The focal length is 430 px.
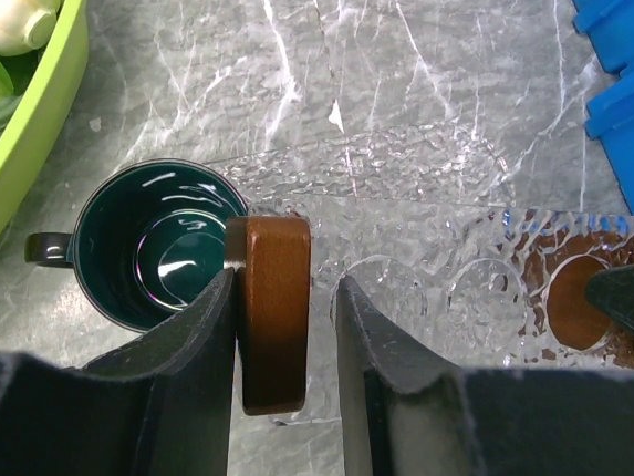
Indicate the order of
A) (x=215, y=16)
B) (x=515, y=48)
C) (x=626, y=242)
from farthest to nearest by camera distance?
(x=515, y=48) > (x=215, y=16) > (x=626, y=242)

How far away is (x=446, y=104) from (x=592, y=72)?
0.475 feet

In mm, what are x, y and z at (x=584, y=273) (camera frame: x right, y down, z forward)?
(120, 16, 195)

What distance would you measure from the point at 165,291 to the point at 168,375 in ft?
0.755

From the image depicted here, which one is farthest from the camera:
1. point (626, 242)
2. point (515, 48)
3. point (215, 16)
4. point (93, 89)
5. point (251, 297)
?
point (515, 48)

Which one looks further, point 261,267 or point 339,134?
point 339,134

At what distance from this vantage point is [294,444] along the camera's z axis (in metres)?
0.291

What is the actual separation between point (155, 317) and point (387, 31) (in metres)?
0.285

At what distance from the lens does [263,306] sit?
0.402ft

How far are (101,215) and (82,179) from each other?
0.317ft

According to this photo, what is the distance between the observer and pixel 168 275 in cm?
28.6

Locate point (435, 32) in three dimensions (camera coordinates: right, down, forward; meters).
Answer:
(0.100, -0.173, 0.362)

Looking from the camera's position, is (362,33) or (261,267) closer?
(261,267)

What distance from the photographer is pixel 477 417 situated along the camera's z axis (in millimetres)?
35

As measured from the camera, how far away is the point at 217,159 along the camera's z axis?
1.037 ft

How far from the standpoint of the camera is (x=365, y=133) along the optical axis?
336 mm

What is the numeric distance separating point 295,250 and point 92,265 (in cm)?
14.5

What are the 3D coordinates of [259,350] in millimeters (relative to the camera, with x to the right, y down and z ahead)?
(-16, 32, 123)

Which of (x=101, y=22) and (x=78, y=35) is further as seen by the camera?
(x=101, y=22)

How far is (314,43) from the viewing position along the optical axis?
0.344 meters

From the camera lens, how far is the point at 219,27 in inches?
13.15

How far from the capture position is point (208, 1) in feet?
1.103

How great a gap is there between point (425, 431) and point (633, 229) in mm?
198
